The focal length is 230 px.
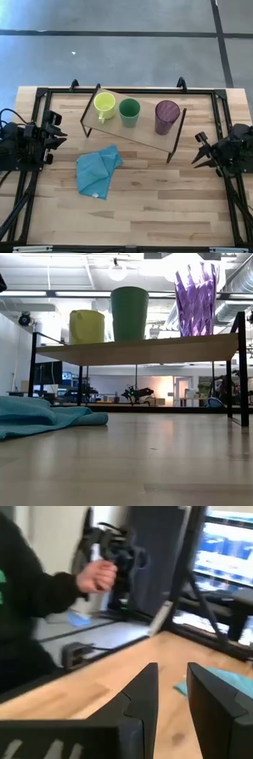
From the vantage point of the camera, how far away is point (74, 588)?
757 millimetres

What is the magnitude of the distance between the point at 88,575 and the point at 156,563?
2.650 m

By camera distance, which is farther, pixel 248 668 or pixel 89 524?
pixel 89 524

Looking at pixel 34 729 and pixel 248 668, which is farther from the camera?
pixel 248 668

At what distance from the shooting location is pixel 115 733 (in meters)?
0.035

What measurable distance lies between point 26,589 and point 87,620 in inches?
95.23

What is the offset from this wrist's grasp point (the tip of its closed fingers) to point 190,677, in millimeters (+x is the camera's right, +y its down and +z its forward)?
(3, 0, -13)

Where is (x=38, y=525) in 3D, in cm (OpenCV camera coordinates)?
(-117.7, -146.1, 326.6)

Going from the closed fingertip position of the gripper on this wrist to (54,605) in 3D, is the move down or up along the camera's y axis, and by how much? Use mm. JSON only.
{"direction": "up", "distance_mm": 108}

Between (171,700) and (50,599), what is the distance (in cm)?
52.7

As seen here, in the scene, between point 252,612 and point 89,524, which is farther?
point 89,524

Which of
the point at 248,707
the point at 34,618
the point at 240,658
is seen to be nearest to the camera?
the point at 248,707

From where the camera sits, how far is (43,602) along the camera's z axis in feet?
2.601

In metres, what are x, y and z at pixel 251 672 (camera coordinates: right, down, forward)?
(0.368, 0.120, 0.633)

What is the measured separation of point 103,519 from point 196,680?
3.212 metres

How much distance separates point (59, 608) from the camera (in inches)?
31.25

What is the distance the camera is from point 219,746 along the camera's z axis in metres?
0.065

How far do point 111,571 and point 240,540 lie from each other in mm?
3300

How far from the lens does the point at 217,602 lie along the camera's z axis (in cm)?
116.6

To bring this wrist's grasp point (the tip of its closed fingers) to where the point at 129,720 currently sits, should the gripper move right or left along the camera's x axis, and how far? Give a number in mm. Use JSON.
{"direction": "left", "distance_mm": 23}

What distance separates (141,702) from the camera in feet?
0.220

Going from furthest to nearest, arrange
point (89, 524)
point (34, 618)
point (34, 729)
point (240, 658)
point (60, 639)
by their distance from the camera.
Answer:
point (89, 524), point (60, 639), point (34, 618), point (240, 658), point (34, 729)

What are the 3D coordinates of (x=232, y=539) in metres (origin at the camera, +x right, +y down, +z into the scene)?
(1.617, -1.426, 3.314)

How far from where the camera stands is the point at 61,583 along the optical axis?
0.761 meters

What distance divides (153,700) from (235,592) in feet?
3.826

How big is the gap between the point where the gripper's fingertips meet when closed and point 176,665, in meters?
0.513

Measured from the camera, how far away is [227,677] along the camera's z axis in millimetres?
514
